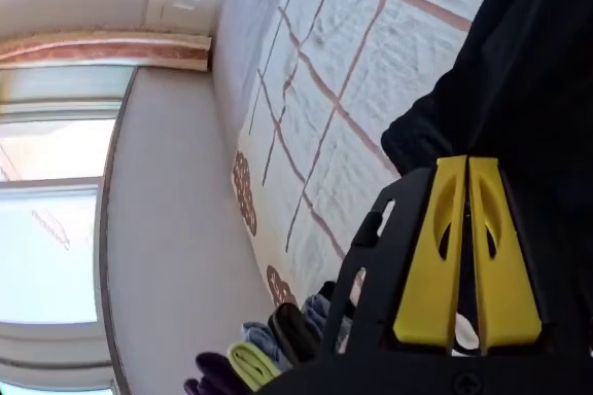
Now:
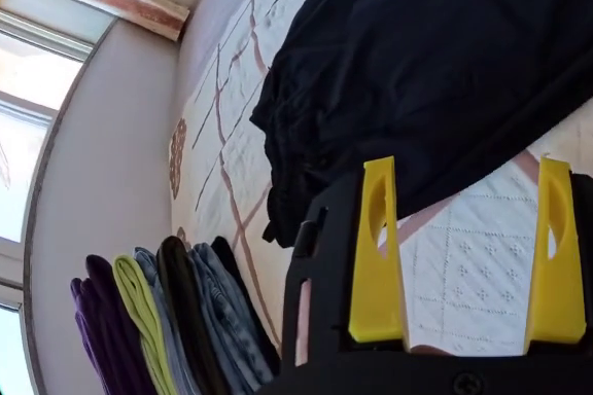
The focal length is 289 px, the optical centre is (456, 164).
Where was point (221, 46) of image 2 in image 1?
[263, 71]
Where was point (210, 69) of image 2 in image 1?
[257, 97]
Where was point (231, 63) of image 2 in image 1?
[283, 90]
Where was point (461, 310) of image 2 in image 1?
out of view
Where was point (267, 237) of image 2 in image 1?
hidden
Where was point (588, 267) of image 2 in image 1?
on the gripper
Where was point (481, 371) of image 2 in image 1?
on the gripper
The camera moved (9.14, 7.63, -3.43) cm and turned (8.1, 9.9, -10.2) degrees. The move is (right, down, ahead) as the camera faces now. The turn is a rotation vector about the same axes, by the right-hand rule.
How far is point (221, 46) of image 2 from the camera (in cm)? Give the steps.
Same point in image 1: (263, 71)
Lens distortion: too large to triangulate
Depth ≈ 58.8 cm
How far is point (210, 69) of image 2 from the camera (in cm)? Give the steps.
Same point in image 1: (257, 97)
Lens distortion: too large to triangulate
Depth ≈ 60.1 cm
